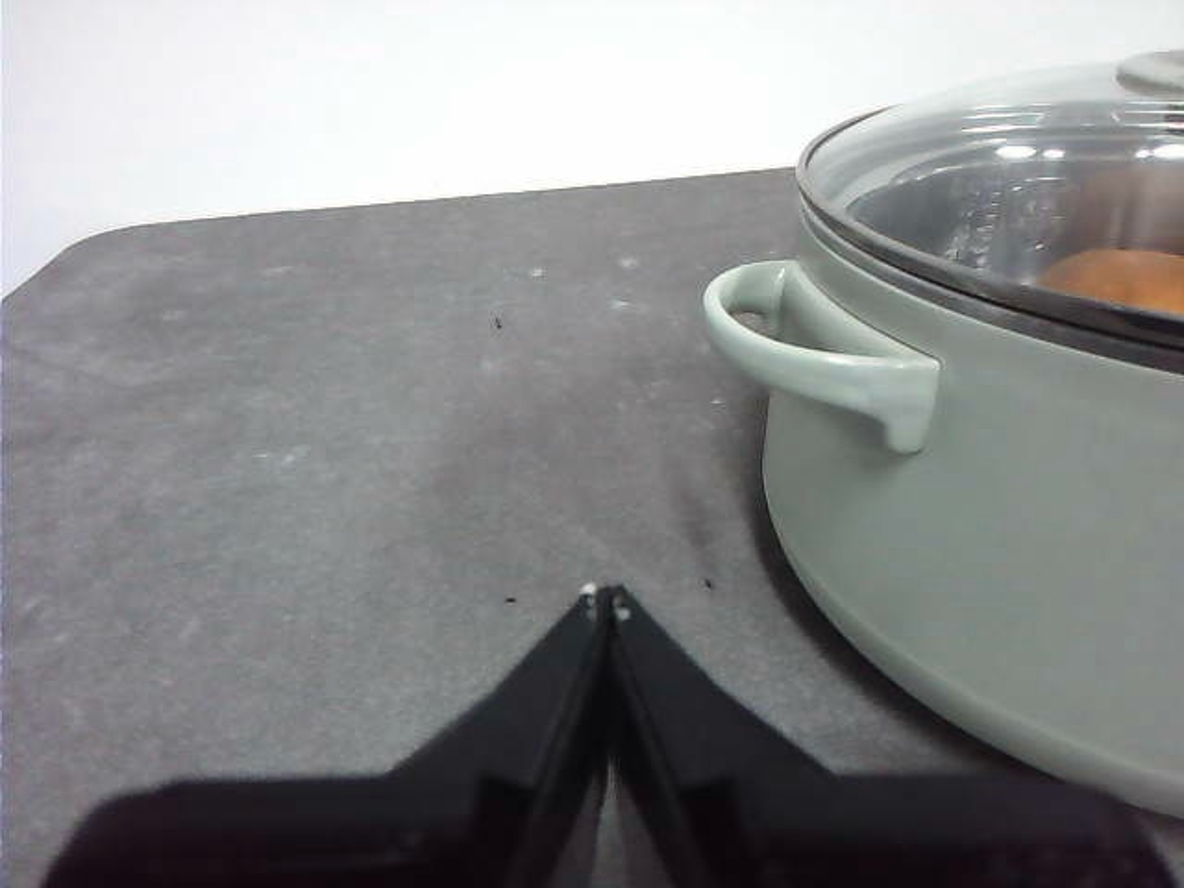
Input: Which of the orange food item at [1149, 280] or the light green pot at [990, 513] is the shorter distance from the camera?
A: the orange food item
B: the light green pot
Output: B
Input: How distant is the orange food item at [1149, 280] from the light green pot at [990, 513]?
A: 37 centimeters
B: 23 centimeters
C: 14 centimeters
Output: C
